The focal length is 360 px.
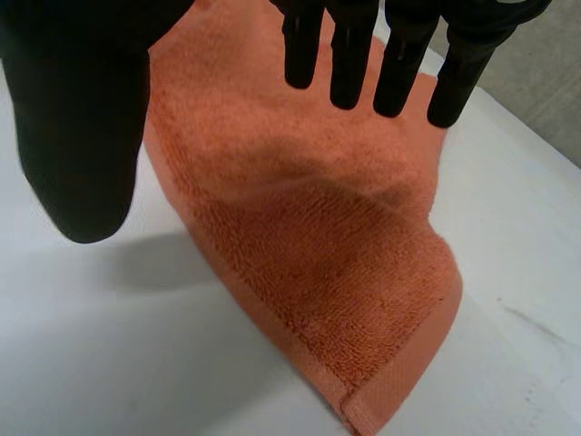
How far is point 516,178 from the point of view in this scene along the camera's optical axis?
15.06 inches

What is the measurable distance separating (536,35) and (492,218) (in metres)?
0.519

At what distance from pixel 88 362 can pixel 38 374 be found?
0.016 metres

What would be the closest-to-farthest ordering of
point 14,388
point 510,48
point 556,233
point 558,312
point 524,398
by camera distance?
point 14,388 → point 524,398 → point 558,312 → point 556,233 → point 510,48

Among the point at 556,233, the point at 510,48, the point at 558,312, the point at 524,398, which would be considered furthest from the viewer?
the point at 510,48

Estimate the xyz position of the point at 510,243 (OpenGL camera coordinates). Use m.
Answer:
(0.172, -0.022, -0.274)

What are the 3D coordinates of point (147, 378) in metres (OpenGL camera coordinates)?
(-0.053, -0.062, -0.134)

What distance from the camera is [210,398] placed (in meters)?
0.135

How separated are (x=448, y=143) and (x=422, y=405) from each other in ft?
0.944

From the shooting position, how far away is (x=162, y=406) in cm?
13.0

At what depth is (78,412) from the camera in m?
0.122

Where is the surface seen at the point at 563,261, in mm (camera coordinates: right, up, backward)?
(228, -38, -292)

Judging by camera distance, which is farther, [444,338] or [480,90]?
[480,90]

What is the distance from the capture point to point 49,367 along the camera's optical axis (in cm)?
12.8

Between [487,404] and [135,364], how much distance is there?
15.4 cm

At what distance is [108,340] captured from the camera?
0.453 feet

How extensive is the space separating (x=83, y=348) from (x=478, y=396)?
0.170 m

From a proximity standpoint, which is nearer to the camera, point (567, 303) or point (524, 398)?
point (524, 398)

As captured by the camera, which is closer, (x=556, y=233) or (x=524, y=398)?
(x=524, y=398)

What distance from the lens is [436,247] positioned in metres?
0.213

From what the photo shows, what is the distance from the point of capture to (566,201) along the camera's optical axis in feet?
1.344

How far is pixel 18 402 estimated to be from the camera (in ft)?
0.392

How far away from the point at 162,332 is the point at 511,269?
233 mm
